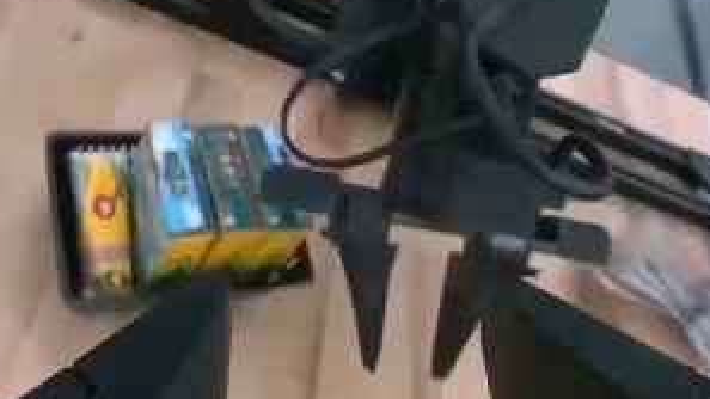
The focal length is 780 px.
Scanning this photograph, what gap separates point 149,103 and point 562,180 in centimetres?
32.5

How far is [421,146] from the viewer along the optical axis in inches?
15.23

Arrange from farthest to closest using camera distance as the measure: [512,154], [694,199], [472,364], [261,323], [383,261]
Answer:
1. [694,199]
2. [472,364]
3. [261,323]
4. [383,261]
5. [512,154]

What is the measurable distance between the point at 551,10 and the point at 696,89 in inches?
96.40

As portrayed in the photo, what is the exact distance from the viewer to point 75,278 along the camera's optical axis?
0.457m

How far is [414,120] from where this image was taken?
0.396m

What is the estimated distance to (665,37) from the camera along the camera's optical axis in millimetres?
2686

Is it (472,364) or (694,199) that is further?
(694,199)

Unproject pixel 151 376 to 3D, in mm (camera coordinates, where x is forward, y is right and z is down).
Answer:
(72, -19, 17)

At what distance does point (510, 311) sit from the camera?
0.326ft

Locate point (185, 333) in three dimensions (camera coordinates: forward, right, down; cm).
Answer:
(8.2, -1.8, 1.4)

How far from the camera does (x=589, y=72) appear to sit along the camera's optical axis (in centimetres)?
81.6

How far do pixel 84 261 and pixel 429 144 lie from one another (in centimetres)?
22.0

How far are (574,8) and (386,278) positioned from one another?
15.8 cm

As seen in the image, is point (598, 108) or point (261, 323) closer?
point (261, 323)

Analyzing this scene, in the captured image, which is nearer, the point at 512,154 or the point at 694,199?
the point at 512,154

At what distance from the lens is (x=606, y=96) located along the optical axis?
806 mm

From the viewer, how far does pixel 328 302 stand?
55.2 cm

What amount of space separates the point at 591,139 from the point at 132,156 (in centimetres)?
46.3

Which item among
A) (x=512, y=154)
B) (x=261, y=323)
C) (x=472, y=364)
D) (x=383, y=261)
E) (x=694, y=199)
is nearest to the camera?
(x=512, y=154)

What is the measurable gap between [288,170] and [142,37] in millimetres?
282

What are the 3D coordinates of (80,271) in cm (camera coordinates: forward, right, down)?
(45.9, -16.6, 4.3)

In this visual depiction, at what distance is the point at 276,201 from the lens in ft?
1.223
